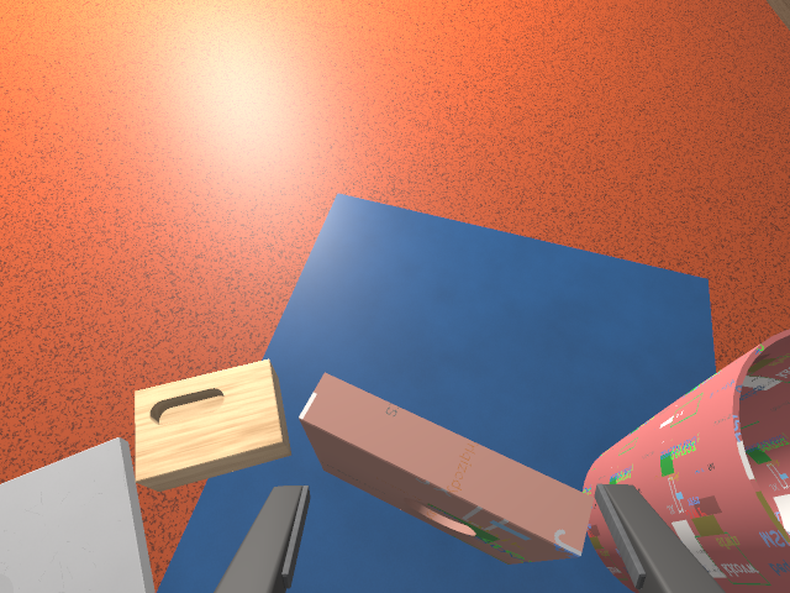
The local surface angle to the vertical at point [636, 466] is 3 deg.
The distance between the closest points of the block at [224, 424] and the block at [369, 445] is 2 cm.
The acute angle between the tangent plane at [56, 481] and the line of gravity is 90 deg.
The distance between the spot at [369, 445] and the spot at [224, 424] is 10 cm.
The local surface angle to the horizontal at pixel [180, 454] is 0 deg.
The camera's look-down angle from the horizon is 59 deg.
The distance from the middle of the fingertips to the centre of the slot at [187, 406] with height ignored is 13 cm.
